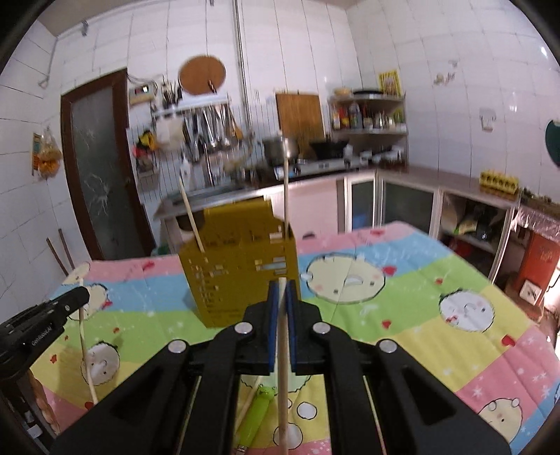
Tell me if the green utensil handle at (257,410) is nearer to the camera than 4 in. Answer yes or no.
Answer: No.
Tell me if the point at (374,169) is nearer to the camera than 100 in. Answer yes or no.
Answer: Yes.
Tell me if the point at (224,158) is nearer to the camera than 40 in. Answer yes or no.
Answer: No.
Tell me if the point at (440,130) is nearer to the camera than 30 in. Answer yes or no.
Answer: No.
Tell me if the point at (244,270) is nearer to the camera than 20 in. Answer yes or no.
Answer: Yes.
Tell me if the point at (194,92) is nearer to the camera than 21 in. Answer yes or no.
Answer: No.
